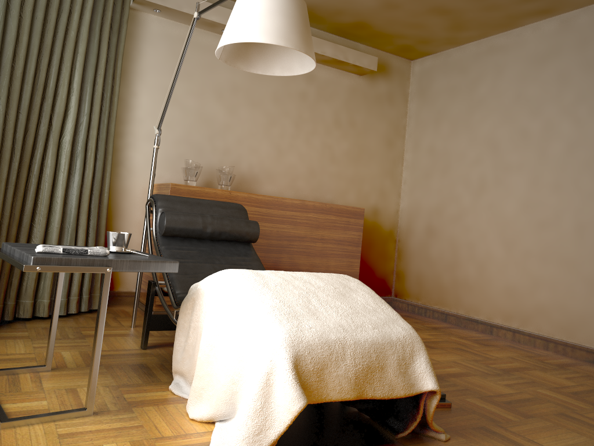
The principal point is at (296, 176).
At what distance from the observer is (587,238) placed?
11.4 ft

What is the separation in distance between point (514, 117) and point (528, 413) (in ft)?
8.32

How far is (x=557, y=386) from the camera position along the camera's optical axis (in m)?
2.68

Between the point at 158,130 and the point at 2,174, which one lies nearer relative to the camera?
the point at 2,174

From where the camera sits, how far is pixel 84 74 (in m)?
3.22

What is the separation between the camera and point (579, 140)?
3624mm

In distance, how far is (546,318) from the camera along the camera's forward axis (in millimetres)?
3655

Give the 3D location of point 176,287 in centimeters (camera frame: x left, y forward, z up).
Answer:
(57, 242, -52)

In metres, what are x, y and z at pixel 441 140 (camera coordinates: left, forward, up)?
(-1.34, 4.75, 0.34)

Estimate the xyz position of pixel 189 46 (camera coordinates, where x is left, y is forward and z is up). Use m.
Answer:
(0.84, 4.02, 1.02)

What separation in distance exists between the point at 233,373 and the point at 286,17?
1388mm

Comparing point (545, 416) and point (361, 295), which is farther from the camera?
point (545, 416)

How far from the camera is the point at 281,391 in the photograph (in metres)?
1.46

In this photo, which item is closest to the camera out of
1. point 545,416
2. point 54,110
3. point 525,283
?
point 545,416

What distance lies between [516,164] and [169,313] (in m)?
2.94

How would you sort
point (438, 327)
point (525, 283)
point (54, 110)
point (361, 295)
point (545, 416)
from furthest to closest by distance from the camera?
point (438, 327) > point (525, 283) > point (54, 110) > point (545, 416) > point (361, 295)

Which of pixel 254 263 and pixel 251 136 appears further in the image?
pixel 251 136

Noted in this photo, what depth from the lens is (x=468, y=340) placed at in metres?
3.69

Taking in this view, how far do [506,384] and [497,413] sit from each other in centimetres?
51

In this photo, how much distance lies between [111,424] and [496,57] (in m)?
3.96

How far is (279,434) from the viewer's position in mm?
1432

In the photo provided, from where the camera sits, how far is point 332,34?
473cm

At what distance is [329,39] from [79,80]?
237 cm
